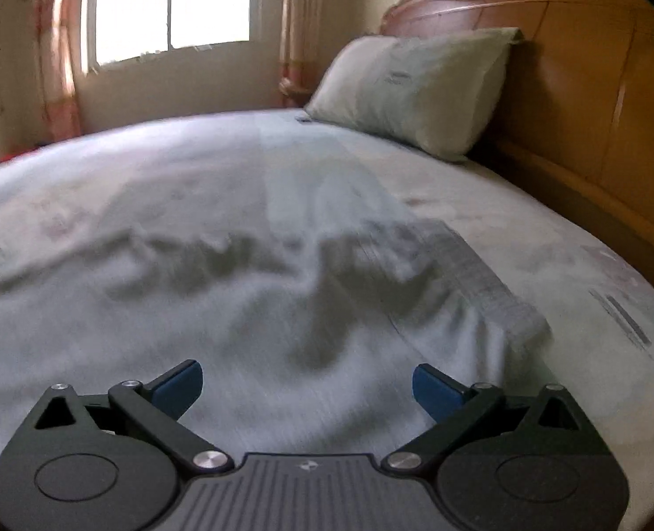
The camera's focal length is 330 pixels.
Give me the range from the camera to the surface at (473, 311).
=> 0.185 m
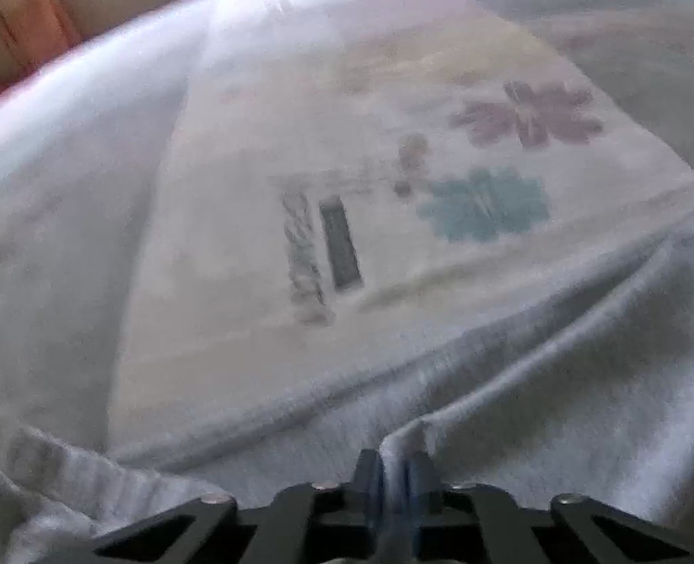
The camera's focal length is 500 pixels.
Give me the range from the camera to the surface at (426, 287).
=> 0.229 m
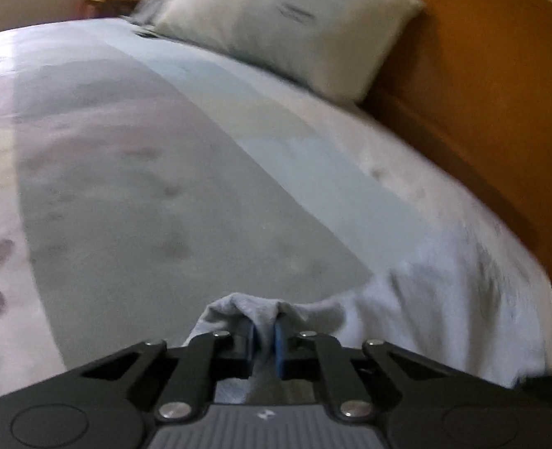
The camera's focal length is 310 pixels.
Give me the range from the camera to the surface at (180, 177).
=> 0.260 m
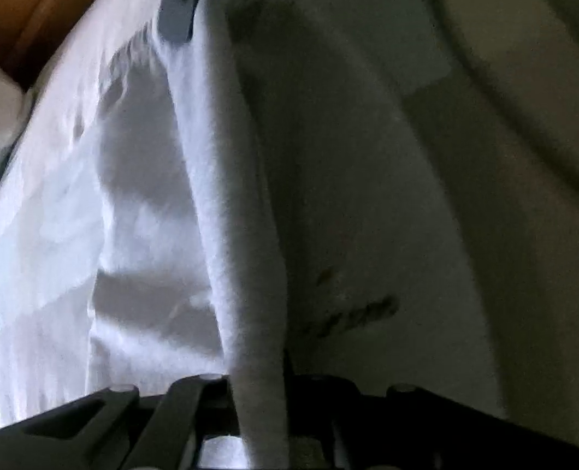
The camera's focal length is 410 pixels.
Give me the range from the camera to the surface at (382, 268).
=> 0.158 m
